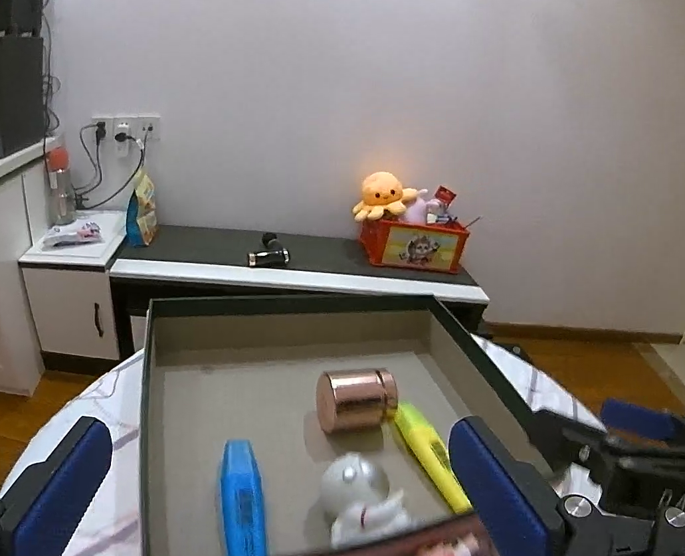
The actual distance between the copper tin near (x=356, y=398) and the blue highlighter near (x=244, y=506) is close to 110 millimetres.
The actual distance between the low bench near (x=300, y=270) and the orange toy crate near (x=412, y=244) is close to 380 millimetres.
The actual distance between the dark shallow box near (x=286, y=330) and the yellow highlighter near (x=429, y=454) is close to 171 millimetres.
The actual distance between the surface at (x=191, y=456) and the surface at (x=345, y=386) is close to 120 millimetres.
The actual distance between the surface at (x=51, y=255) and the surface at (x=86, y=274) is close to 134 millimetres.
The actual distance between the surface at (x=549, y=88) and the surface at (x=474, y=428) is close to 1685 millimetres.
